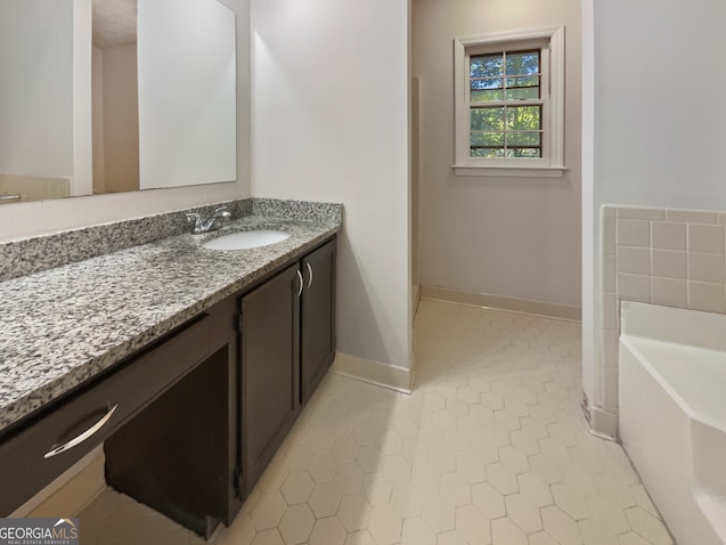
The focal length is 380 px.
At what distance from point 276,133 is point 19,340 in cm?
166

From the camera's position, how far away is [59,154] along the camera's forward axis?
1194 millimetres

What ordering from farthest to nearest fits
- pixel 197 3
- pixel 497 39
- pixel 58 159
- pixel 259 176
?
pixel 497 39, pixel 259 176, pixel 197 3, pixel 58 159

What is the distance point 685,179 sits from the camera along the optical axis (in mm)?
1448

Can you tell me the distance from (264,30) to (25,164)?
1437 millimetres

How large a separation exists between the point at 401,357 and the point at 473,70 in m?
2.33

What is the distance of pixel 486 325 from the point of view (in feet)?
9.27

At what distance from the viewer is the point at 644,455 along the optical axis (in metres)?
1.36

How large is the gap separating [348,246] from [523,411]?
1.20 metres

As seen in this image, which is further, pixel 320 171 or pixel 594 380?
pixel 320 171

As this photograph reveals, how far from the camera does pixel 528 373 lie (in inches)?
84.9

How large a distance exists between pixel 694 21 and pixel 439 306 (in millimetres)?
2254

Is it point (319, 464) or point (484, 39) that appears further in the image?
point (484, 39)

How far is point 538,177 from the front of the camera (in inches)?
112

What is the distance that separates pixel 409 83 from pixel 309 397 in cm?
156

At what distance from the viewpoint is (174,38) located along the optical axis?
161 cm

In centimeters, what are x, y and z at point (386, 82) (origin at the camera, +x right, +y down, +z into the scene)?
(12, -91, 180)

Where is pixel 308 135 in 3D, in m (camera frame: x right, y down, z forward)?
(-0.29, -0.73, 1.99)

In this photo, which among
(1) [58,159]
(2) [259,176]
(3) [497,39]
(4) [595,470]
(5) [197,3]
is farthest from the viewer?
(3) [497,39]

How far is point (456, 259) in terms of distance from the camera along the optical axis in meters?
3.20

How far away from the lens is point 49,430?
60cm

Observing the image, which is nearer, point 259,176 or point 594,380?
point 594,380

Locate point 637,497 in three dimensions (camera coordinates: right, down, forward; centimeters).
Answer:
(97, 80, 133)
